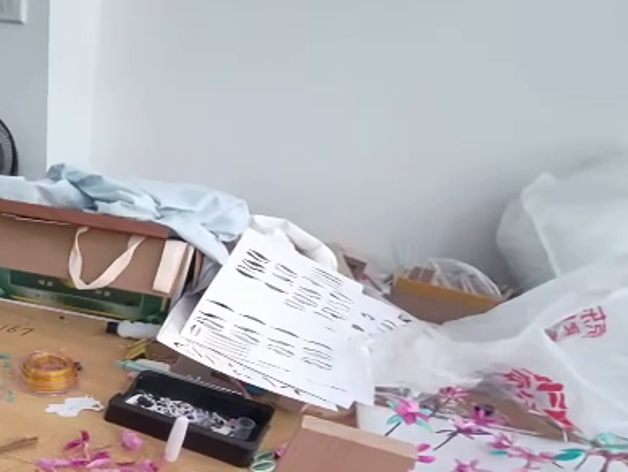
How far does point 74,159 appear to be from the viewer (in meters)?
1.194

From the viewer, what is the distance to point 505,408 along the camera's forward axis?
2.306 feet

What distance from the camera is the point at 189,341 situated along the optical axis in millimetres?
553

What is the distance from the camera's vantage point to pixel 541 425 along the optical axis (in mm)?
654

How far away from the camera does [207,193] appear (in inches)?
28.20

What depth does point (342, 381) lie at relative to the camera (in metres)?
0.617

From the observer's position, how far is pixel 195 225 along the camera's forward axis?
68.6cm

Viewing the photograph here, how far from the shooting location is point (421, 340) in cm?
74.3
